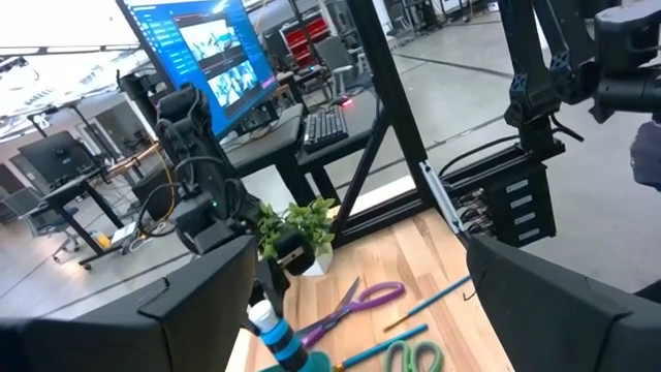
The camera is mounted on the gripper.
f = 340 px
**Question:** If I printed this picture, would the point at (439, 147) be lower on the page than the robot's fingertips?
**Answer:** No.

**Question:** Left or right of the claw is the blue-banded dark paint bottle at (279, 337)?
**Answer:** Left.

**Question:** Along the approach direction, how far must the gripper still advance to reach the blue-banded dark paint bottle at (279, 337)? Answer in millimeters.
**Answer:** 192mm.

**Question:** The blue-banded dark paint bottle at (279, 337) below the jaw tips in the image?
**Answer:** Yes.

